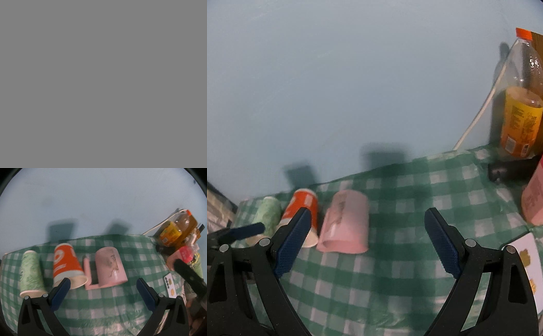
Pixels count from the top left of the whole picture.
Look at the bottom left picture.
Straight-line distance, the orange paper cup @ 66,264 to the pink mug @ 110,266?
roughly 10cm
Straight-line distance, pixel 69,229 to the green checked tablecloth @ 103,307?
roughly 27cm
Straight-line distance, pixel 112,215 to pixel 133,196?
roughly 9cm
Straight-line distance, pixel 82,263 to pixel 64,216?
roughly 15cm
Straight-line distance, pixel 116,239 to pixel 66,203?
roughly 23cm
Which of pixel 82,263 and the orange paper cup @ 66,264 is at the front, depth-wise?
the orange paper cup @ 66,264
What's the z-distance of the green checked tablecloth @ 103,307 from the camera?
roughly 19cm
